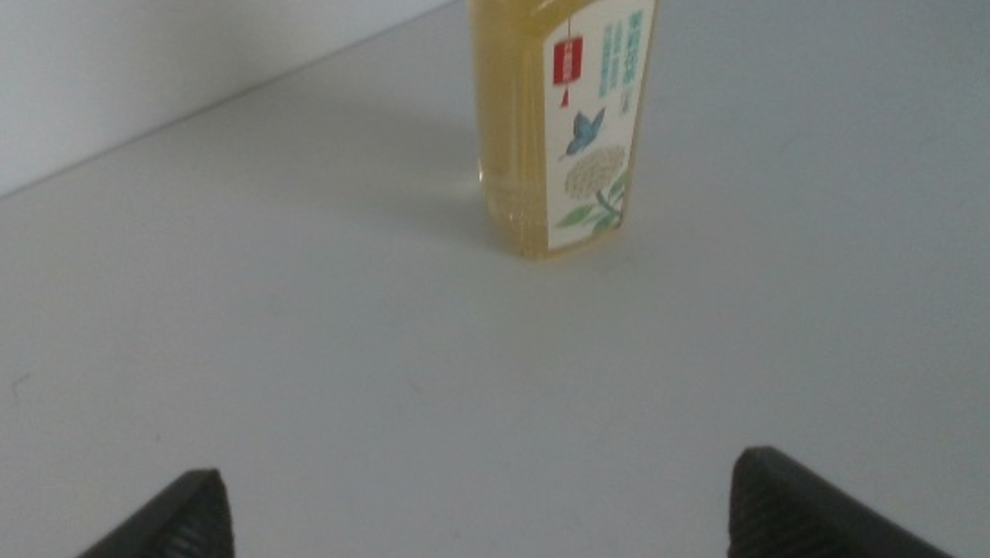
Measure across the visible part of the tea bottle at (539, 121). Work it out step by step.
Real size: about 6.6 cm
Edge pixels: (476, 121), (637, 121)
Size in pixels = 637 - 476 = 161 px
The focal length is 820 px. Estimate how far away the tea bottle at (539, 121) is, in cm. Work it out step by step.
Depth = focal length * real size / size in pixels = 820 * 6.6 / 161 = 33.6 cm
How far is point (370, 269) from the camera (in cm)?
39.3
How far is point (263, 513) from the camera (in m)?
0.324
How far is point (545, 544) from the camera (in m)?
0.308
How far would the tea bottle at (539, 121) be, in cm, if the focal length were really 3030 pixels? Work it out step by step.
Depth = focal length * real size / size in pixels = 3030 * 6.6 / 161 = 124.2 cm
